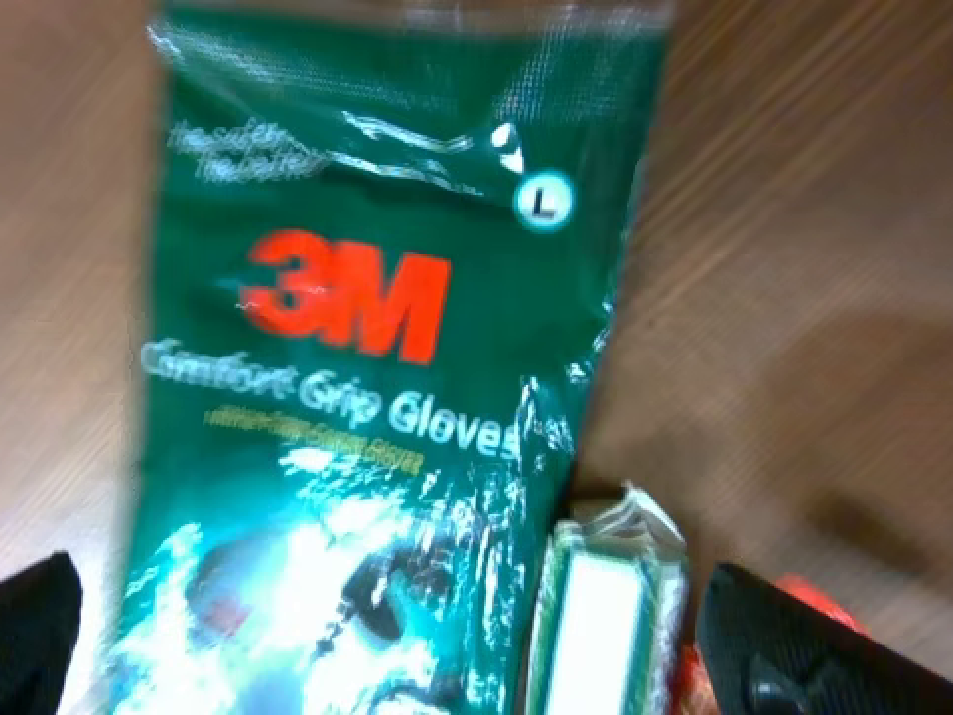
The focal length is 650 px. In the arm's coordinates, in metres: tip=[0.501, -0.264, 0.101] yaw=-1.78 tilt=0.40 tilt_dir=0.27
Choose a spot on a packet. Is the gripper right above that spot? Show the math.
Packet: pixel (402, 145)
Going straight down, the gripper lands at: (451, 454)
Offset right in the image ~ -0.016 m
Offset up in the image ~ 0.088 m
Image right, in the arm's axes = (cos(yaw), sin(yaw)) = (cos(-1.78), sin(-1.78)) = (-0.208, -0.978)
Image up, in the arm's axes = (-sin(yaw), cos(yaw)) = (0.978, -0.208)
Move = offset right * image right + offset up * image up = -0.016 * (-0.208, -0.978) + 0.088 * (0.978, -0.208) = (0.089, -0.003) m
Target = tip + move = (0.501, -0.264) + (0.089, -0.003) = (0.590, -0.267) m
Length of the move = sqrt(0.089**2 + (-0.003)**2) = 0.089 m
Lined up (within 0.02 m)? 0.089 >= 0.02, so no
